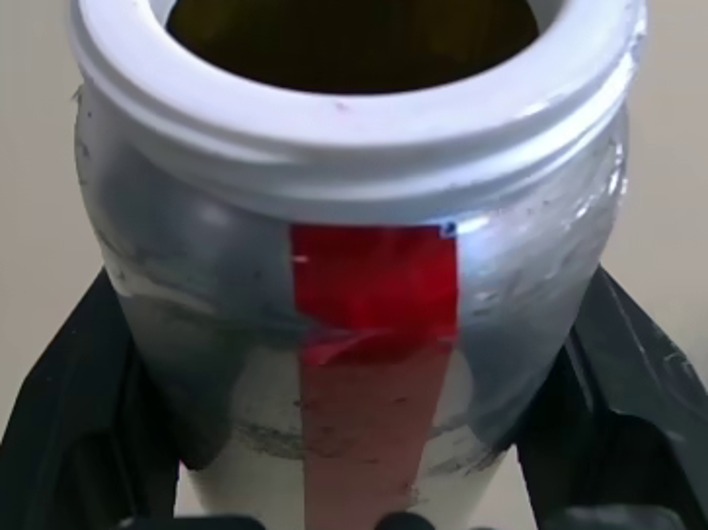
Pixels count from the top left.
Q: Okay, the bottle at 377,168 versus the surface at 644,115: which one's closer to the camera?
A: That's the bottle at 377,168.
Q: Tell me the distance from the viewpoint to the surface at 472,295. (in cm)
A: Somewhere near 6.5 cm.
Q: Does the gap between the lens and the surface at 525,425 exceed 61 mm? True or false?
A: true
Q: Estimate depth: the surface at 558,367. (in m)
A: I'd estimate 0.090 m.
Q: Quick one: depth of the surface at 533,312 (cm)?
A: The surface at 533,312 sits about 7.1 cm away.
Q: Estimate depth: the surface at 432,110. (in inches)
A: The depth is 2.2 in.
